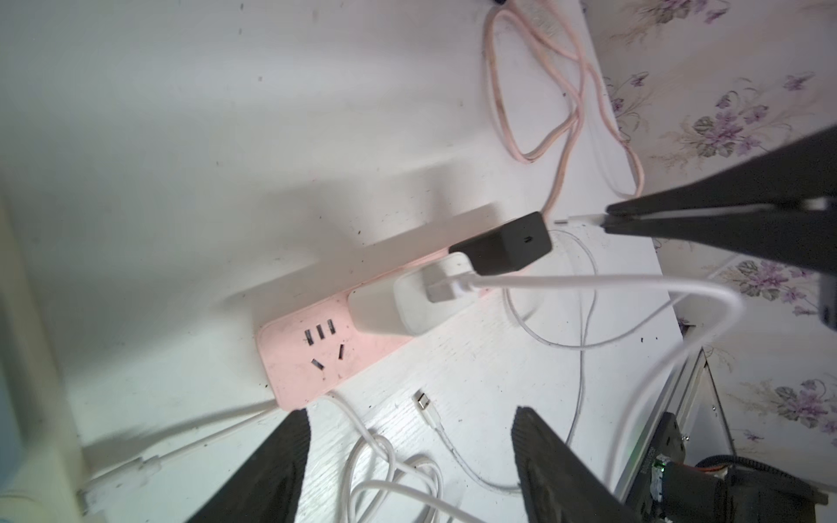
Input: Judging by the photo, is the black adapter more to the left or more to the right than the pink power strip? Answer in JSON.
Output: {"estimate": "right"}
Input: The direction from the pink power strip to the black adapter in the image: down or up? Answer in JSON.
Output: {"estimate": "up"}
